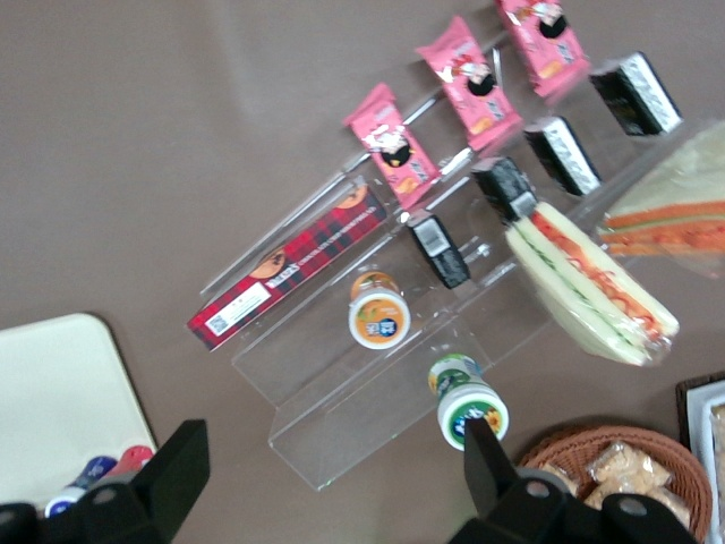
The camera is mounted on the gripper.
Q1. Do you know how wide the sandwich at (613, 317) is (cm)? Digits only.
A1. 6.9

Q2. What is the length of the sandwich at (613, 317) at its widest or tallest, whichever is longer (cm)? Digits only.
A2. 15.5

